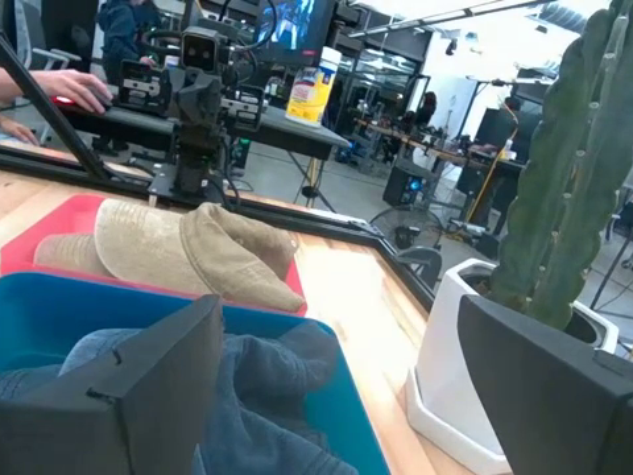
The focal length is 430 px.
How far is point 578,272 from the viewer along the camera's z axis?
320 millimetres

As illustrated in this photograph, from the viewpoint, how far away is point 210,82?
51.7 cm

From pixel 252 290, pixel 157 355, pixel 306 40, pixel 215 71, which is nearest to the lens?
pixel 157 355

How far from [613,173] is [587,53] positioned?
8.4cm

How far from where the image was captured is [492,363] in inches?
3.61

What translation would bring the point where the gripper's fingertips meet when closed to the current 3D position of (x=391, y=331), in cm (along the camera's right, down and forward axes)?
(8.8, 10.2, 44.0)

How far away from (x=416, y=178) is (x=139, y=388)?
4066 mm

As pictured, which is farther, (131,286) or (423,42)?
(423,42)

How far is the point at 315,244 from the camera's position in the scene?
0.765 meters

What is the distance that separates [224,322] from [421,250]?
49.5 centimetres

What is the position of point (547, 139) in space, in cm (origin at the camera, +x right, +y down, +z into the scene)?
(17.2, -7.3, 32.0)

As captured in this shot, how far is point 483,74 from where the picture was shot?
4.540m

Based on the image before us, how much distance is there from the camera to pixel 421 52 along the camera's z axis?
4809mm

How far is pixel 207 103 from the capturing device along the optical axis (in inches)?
20.87

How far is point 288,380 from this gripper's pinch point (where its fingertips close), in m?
0.217

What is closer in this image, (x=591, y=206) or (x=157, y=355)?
(x=157, y=355)

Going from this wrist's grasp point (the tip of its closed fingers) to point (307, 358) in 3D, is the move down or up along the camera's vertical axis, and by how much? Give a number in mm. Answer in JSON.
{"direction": "down", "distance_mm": 79}

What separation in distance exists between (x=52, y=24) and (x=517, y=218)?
3945 millimetres

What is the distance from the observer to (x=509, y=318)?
0.091 metres

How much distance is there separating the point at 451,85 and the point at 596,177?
4.843 meters

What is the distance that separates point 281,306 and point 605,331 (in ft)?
0.857

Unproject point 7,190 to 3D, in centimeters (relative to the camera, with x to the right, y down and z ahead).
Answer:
(-44.7, -6.8, 59.9)

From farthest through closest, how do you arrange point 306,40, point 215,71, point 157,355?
point 306,40 → point 215,71 → point 157,355

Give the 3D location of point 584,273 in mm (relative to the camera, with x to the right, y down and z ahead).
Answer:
(201, 27, 321)

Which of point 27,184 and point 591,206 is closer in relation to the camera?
point 591,206

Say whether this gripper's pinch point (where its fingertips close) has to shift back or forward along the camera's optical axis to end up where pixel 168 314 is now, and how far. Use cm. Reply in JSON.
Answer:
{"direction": "forward", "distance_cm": 23.1}

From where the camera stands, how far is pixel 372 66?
476.7cm
